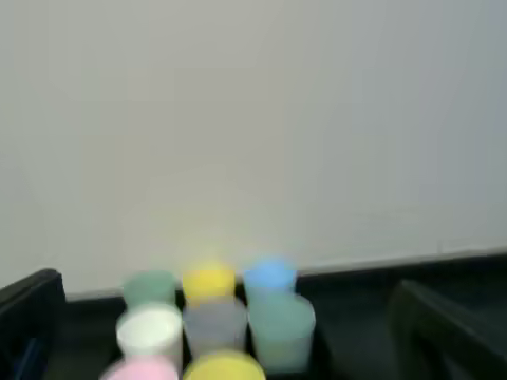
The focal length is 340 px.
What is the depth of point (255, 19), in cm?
46.6
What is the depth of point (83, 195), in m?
0.533
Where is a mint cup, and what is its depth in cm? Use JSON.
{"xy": [281, 310], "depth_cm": 42.7}
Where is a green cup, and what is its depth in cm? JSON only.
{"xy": [149, 286], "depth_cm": 53.2}
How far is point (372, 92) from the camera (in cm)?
50.0
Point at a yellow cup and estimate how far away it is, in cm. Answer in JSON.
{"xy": [224, 364], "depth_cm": 34.0}
